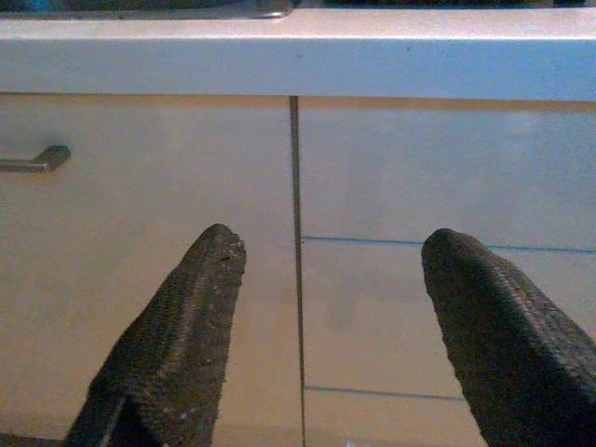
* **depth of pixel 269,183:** 0.30 m.
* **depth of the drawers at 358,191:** 0.29 m.
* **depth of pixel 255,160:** 0.29 m.
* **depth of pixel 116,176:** 0.31 m.
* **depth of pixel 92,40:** 0.23 m.
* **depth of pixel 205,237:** 0.09 m.
